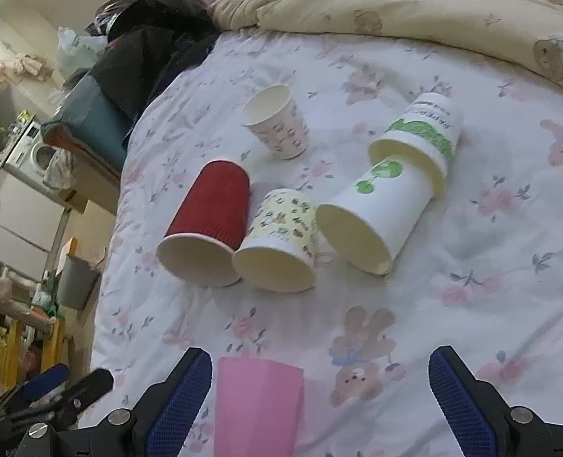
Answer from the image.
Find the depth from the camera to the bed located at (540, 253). 17.8cm
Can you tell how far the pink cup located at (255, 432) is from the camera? 17.7cm
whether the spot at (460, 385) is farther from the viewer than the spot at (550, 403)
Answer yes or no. No
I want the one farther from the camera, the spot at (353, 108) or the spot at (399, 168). The spot at (353, 108)
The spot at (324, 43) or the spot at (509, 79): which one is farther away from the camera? The spot at (324, 43)
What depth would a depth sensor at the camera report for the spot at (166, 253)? 29.4cm
